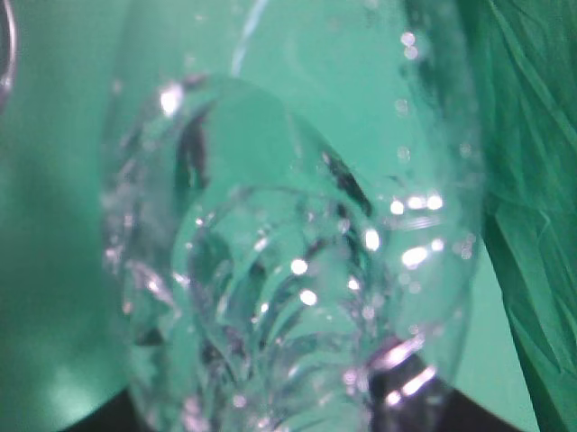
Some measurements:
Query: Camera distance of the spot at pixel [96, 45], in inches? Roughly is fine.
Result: About 7 in from the camera.
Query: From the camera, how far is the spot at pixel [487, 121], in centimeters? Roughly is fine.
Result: 38 cm.
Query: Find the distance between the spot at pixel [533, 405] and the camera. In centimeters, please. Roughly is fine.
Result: Looks like 39 cm.
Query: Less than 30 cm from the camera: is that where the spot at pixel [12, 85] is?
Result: yep
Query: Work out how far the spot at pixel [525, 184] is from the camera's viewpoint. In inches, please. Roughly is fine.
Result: 14 in, roughly.
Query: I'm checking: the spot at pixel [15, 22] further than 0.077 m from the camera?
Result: yep
